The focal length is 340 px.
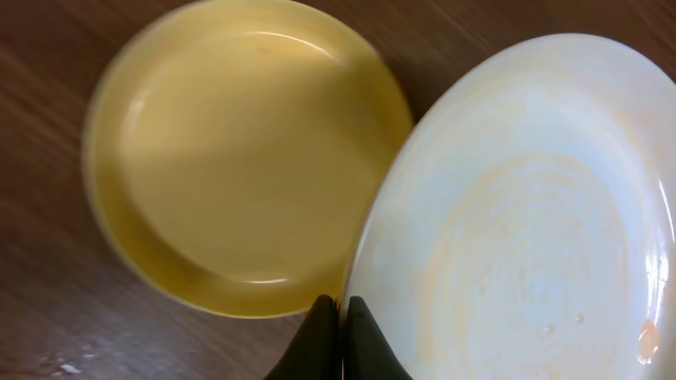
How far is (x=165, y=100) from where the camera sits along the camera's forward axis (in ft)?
0.668

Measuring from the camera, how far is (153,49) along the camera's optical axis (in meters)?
0.193

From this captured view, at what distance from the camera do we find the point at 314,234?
0.231 m

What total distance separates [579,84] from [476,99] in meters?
0.038

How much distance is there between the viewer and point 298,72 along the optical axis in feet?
0.724

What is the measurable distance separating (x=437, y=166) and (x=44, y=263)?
230 mm

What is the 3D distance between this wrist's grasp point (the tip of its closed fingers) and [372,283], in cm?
1.3

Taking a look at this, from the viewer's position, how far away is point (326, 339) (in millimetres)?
70

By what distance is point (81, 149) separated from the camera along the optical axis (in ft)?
0.650

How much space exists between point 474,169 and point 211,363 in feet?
0.700

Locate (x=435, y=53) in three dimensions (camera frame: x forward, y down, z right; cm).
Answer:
(24.7, -10.0, 6.9)

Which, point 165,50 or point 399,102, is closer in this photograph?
point 165,50

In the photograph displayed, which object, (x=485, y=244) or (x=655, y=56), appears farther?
(x=655, y=56)

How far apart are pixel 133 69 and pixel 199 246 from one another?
4.34 inches

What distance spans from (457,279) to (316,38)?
0.569ft

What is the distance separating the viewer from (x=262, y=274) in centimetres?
22.6

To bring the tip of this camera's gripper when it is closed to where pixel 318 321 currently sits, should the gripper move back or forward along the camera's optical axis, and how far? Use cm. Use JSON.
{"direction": "back", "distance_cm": 1.9}

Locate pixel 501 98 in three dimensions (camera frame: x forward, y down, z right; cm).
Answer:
(10.2, -2.8, 4.8)

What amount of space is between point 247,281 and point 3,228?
13.9 centimetres

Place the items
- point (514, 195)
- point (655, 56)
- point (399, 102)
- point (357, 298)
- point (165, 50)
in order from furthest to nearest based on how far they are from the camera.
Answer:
1. point (655, 56)
2. point (399, 102)
3. point (165, 50)
4. point (514, 195)
5. point (357, 298)

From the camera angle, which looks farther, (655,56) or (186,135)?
(655,56)

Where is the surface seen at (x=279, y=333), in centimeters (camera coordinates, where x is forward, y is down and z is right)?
(23.5, 9.7, -4.1)

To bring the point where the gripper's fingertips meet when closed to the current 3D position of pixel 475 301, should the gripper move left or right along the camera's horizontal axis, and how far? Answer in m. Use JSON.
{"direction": "right", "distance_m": 0.045}

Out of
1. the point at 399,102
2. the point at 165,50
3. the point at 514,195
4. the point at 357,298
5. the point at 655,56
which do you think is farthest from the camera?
the point at 655,56

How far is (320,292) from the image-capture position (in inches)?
8.90

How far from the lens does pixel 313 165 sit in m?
0.228

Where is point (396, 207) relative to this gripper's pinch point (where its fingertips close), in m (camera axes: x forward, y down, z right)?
(0.003, -0.029, 0.017)
